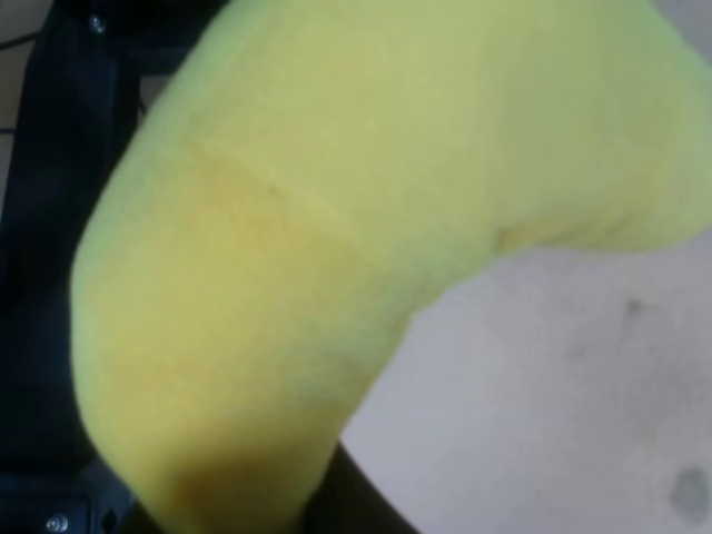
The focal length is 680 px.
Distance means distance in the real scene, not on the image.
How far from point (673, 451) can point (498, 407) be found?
0.080m

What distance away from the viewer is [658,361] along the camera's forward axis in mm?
325

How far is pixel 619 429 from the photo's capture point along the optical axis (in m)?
0.325

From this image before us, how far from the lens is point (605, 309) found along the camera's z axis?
334 millimetres

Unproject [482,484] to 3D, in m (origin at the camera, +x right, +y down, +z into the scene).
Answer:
(0.059, 0.100, 0.337)

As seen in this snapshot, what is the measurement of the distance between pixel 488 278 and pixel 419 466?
10.1 cm

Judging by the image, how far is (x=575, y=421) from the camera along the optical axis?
1.083ft

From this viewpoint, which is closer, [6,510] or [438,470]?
[6,510]

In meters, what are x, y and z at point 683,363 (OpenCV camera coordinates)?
(0.150, 0.038, 0.322)

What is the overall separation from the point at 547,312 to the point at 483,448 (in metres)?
0.075

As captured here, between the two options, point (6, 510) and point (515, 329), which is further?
point (515, 329)

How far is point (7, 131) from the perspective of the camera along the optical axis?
0.432 m

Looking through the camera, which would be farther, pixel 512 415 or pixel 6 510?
pixel 512 415

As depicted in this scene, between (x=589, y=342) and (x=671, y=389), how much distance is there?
42mm

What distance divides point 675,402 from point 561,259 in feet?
0.276

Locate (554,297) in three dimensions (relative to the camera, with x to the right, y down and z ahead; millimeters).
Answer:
(95, 8, 340)

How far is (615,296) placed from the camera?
0.333 metres

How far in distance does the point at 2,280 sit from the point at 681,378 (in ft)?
1.002

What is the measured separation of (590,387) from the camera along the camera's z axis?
0.331m

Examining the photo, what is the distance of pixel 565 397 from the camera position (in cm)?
33.3

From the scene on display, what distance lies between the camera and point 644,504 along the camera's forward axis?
1.043ft
